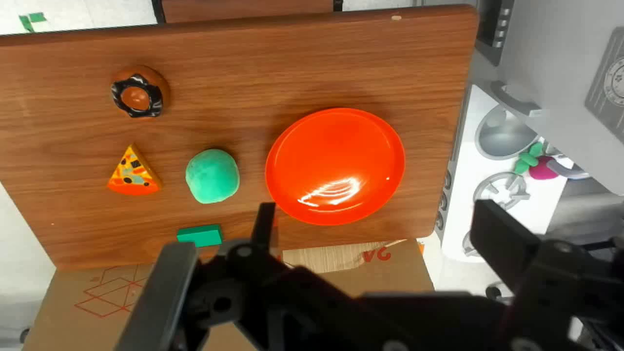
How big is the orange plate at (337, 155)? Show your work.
Physical span: about 18.3 cm
Opposite edges: (265, 166), (404, 166)
Apparent span = 404 - 265 = 139 px
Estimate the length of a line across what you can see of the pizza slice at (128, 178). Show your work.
Physical span: about 5.8 cm
Opposite edges: (112, 190), (148, 164)
Apparent span = sqrt((148 - 112)^2 + (190 - 164)^2) = 44 px
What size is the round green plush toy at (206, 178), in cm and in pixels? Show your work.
Physical span: about 5.9 cm
Opposite edges: (189, 186), (236, 165)
Apparent span = sqrt((236 - 189)^2 + (186 - 165)^2) = 51 px
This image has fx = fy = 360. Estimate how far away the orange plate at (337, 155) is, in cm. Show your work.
Depth = focal length * physical span / apparent span = 360 * 18.3 / 139 = 47.4 cm
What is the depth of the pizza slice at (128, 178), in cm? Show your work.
Depth = focal length * physical span / apparent span = 360 * 5.8 / 44 = 47.5 cm
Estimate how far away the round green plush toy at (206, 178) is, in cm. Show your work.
Depth = focal length * physical span / apparent span = 360 * 5.9 / 51 = 41.6 cm
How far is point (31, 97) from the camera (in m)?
0.393
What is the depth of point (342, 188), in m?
0.502
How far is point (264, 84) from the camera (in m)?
0.408
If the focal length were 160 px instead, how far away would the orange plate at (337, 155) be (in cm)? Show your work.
Depth = focal length * physical span / apparent span = 160 * 18.3 / 139 = 21.1 cm
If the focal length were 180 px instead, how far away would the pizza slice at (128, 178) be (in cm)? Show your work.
Depth = focal length * physical span / apparent span = 180 * 5.8 / 44 = 23.7 cm
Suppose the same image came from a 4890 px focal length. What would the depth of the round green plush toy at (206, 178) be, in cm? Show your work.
Depth = focal length * physical span / apparent span = 4890 * 5.9 / 51 = 565.7 cm
